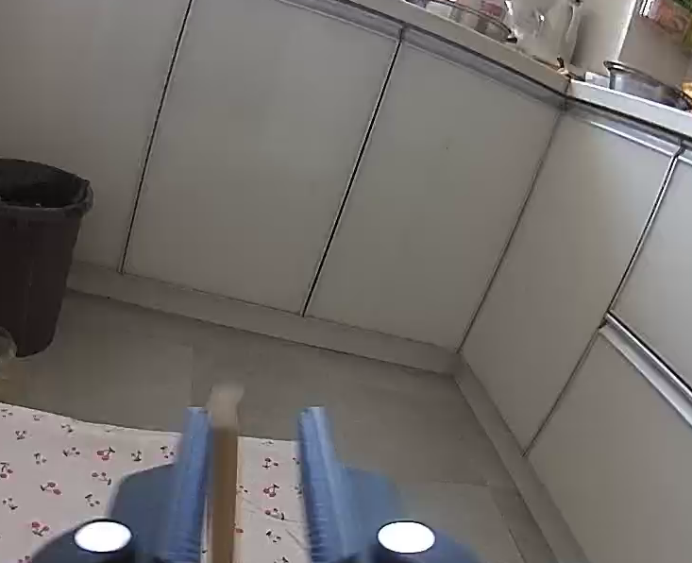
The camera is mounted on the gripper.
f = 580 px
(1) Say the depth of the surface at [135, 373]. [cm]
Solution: 101.9 cm.
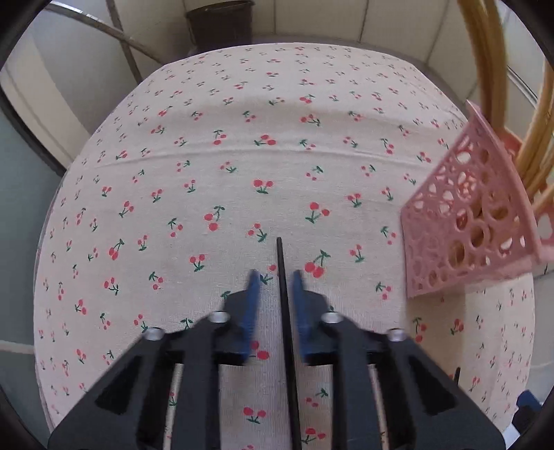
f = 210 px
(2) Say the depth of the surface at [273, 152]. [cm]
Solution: 16.2 cm.
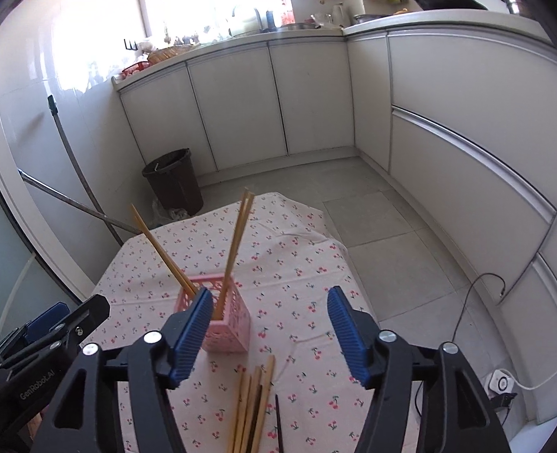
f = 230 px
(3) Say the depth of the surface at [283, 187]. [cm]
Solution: 115.4 cm.
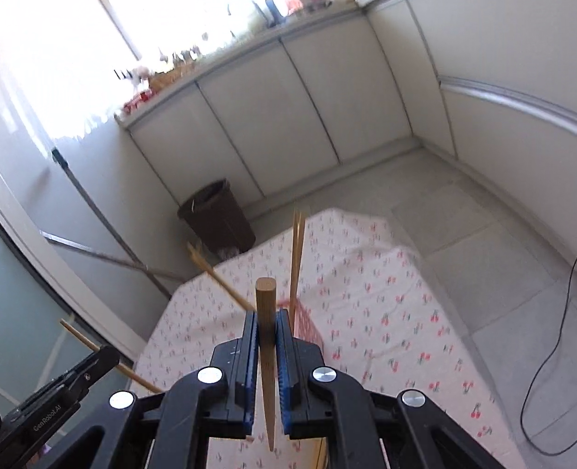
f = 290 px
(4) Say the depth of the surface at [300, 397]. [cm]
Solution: 7.0 cm.
